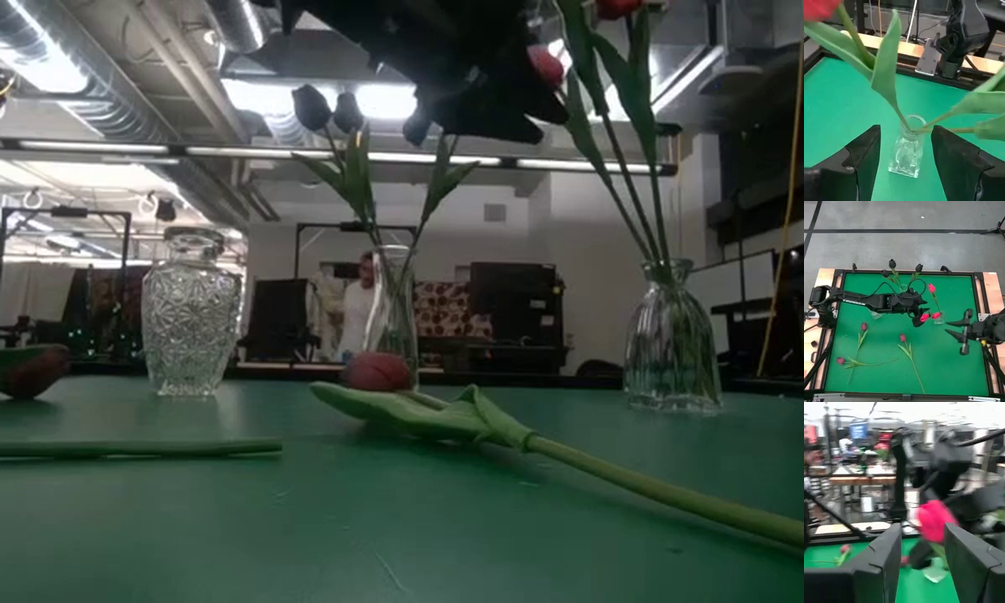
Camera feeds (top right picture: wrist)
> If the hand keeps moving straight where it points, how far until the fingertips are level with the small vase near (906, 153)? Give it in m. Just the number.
0.137
